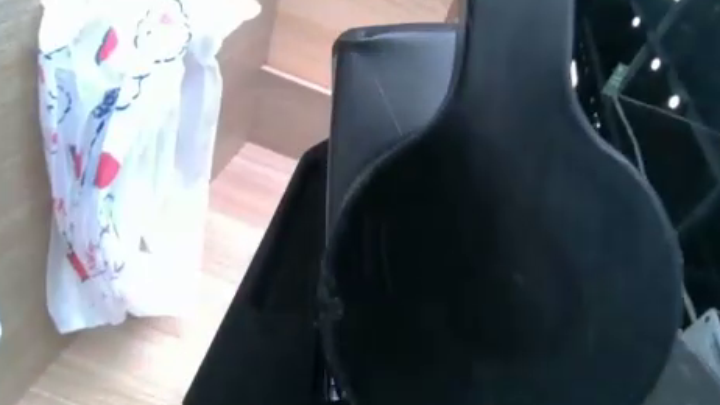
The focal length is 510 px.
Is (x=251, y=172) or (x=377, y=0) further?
(x=251, y=172)

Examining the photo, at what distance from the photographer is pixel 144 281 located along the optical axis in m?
0.488

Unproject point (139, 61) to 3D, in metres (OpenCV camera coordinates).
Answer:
(-0.152, -0.098, 0.352)

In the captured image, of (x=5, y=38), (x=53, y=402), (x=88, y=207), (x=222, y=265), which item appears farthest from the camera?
(x=222, y=265)

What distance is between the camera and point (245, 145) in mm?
891

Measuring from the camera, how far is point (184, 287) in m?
0.538

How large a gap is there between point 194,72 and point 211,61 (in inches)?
0.89

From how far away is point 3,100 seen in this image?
1.092 feet

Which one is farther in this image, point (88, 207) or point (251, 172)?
point (251, 172)

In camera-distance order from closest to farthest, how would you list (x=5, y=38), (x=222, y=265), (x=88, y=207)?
1. (x=5, y=38)
2. (x=88, y=207)
3. (x=222, y=265)

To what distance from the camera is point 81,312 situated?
18.72 inches

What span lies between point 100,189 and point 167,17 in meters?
0.133

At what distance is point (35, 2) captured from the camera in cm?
32.3

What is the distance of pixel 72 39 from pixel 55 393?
14.61 inches

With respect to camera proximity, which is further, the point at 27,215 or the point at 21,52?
the point at 27,215

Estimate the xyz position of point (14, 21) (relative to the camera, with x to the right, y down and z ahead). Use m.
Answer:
(-0.214, -0.113, 0.315)

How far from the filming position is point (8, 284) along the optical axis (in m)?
0.416

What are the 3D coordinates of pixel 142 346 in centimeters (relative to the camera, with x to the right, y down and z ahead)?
(-24.2, 16.1, 58.1)

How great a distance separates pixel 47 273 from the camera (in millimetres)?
462

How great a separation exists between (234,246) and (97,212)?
351 millimetres

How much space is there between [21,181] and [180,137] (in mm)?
188

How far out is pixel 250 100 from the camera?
819 millimetres

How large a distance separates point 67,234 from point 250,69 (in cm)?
43.0
